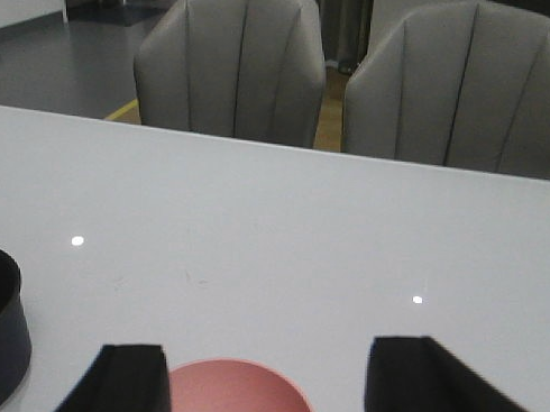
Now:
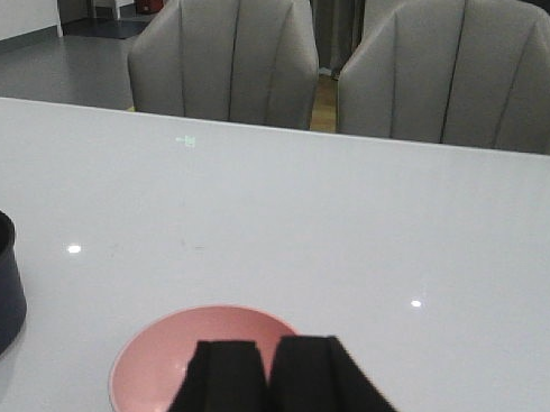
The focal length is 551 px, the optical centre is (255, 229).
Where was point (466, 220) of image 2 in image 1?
[470, 254]
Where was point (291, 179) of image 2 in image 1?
[296, 203]
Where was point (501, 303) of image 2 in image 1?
[503, 349]
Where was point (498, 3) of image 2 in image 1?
[509, 14]
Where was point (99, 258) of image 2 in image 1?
[103, 292]
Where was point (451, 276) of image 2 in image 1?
[454, 318]
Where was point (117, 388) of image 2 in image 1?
out of view
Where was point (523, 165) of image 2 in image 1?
[529, 192]
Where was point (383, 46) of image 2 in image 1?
[391, 56]
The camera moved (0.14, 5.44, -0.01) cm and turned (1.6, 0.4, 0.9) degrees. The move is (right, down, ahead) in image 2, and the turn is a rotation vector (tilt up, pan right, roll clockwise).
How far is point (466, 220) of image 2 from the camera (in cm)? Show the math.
Match in image 1: (470, 254)
Lens distortion: small
Corrected for the turn = (470, 254) rotated by (-1.6, -0.4, -0.9) degrees = (466, 266)
Shift in y = 266 - 220 = 46 px
Pixels from centre = 266 - 229 = 37 px
Depth = (focal length × move down - pixels from centre × move ahead) / shift = (551 × 5.44 - 37 × (-0.01)) / 46 = (2997.44 - (-0.37)) / 46 = 2997.81 / 46 = 65.2 cm
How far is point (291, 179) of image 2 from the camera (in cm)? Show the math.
Match in image 1: (296, 203)
Lens distortion: small
Corrected for the turn = (296, 203) rotated by (-1.6, -0.4, -0.9) degrees = (292, 218)
Shift in y = 218 - 179 = 39 px
Pixels from centre = 218 - 229 = -11 px
Depth = (focal length × move down - pixels from centre × move ahead) / shift = (551 × 5.44 - (-11) × (-0.01)) / 39 = (2997.44 - 0.11) / 39 = 2997.33 / 39 = 76.9 cm
